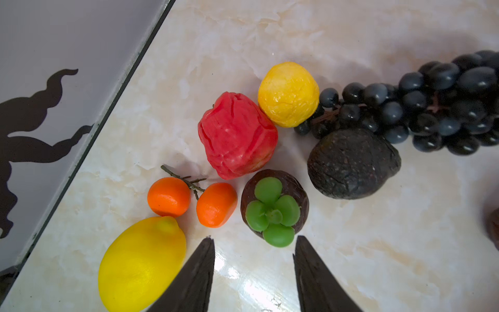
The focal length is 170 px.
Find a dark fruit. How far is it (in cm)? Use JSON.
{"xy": [328, 98], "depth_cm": 16.8}
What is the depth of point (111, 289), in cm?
14.8
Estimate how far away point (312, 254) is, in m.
0.08
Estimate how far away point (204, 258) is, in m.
0.08
